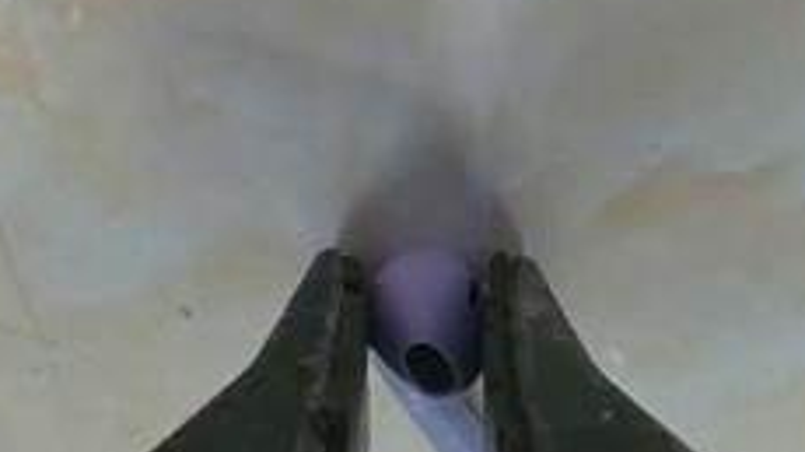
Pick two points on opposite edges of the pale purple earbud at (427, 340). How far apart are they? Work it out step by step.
Real span ≈ 1.6 cm
Opposite edges: (427, 250), (427, 394)
Span in pixels = 394 - 250 = 144 px
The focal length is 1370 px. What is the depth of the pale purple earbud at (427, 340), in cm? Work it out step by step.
Distance = focal length * real span / span in pixels = 1370 * 1.6 / 144 = 15.2 cm
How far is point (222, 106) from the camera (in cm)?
14.2
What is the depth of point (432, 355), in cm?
14.8
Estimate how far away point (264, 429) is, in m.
0.097
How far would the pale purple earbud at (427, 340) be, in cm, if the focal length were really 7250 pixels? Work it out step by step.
Distance = focal length * real span / span in pixels = 7250 * 1.6 / 144 = 80.6 cm
